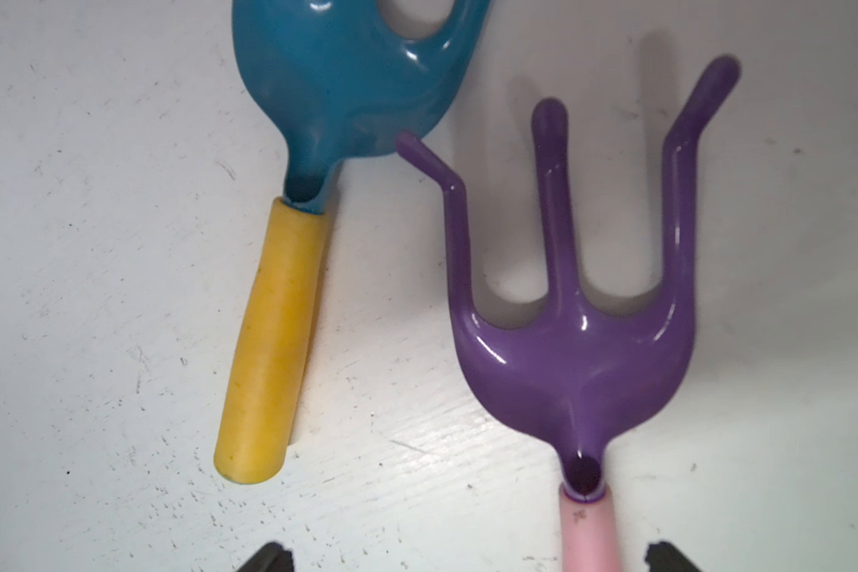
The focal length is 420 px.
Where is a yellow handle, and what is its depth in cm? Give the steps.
Position in the image: (278, 316)
Opposite edges: (243, 482), (302, 212)
Size in the image = √((302 − 243)² + (482 − 212)²) = 276 px
Real size ≈ 9.7 cm
Depth = focal length × real size / size in the image = 420 × 9.7 / 276 = 14.8 cm
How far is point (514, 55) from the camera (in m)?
0.114
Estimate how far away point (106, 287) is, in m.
0.177
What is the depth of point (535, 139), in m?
0.117
